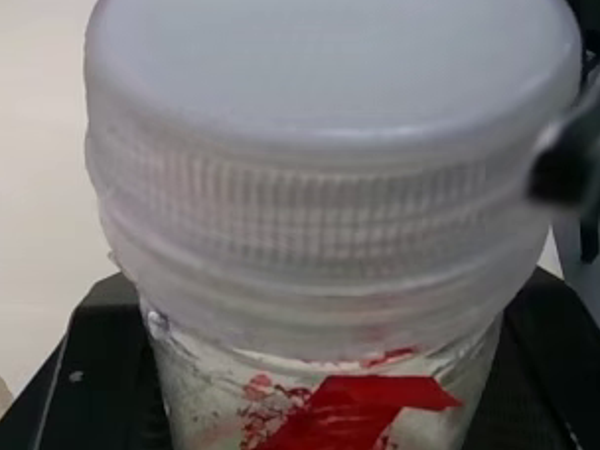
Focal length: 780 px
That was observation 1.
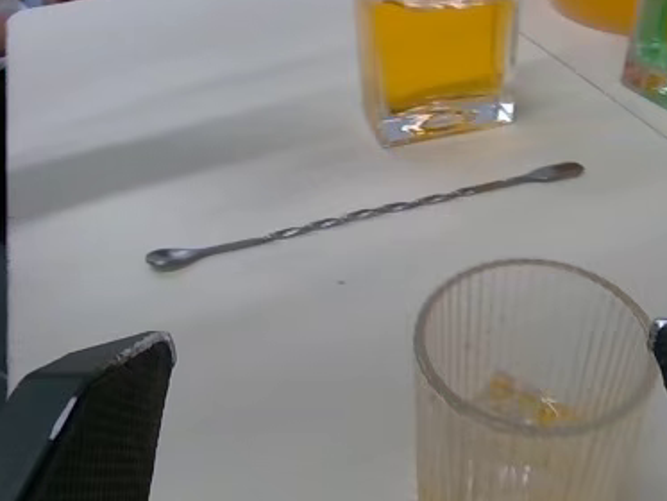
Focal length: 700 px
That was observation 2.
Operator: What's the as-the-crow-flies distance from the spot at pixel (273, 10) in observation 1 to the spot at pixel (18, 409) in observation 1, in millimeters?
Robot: 39 mm.
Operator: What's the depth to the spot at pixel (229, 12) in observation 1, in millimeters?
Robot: 60 mm.
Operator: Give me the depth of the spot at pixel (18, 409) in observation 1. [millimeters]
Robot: 63 mm.
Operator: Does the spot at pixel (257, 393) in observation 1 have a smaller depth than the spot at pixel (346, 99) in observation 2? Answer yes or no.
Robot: Yes.
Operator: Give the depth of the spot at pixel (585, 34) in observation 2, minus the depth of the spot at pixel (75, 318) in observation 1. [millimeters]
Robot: 477 mm.
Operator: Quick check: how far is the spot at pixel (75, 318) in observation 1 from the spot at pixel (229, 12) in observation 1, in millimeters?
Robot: 32 mm.
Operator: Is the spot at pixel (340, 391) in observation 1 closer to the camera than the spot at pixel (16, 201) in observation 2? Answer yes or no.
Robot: Yes.
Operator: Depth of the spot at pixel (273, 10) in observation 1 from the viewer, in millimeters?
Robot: 60 mm.
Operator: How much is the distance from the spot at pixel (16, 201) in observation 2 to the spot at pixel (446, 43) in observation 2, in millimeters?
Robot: 277 mm.
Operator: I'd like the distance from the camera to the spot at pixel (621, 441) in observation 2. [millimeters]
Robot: 182 mm.
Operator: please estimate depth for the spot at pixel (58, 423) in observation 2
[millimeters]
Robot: 66 mm.
